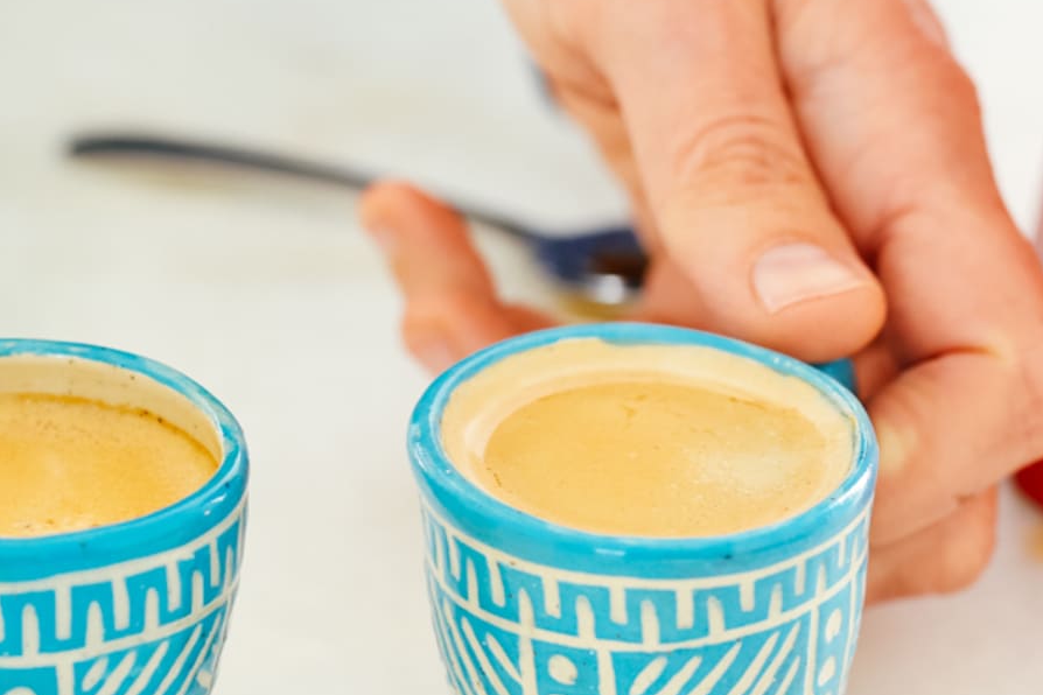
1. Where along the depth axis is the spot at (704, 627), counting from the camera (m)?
0.424 meters
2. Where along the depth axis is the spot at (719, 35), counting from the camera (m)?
0.520 meters
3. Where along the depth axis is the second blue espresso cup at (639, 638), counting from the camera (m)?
0.424 meters
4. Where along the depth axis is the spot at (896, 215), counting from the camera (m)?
0.512 meters
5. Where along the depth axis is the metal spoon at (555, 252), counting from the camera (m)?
0.593 meters
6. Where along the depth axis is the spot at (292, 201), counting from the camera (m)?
0.621 meters
